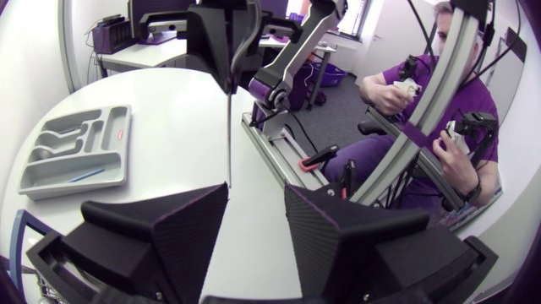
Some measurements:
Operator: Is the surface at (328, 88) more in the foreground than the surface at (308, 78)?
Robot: nope
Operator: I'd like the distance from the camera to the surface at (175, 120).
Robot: 0.50 metres
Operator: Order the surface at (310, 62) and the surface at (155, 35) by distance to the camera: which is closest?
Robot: the surface at (155, 35)
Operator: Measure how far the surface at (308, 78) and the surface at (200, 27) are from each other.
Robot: 1.82 metres
